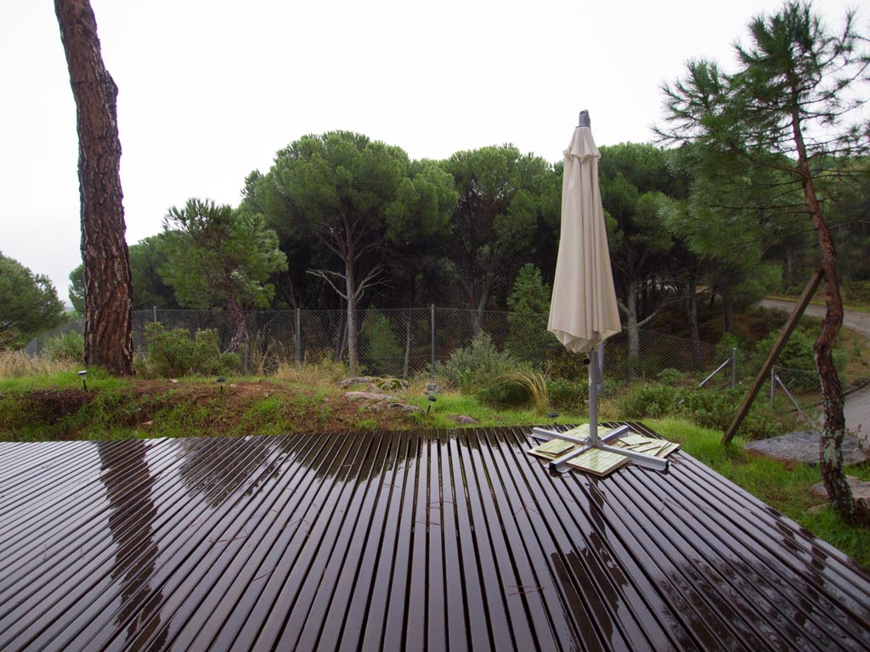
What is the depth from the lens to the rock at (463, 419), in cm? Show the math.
Edges: (452, 419), (476, 419)
True size across the view ≈ 23.9 cm
Apparent size = 476 - 452 = 24 px
Focal length ≈ 450 px
Depth = focal length · true size / apparent size = 450 · 23.9 / 24 = 448.1 cm
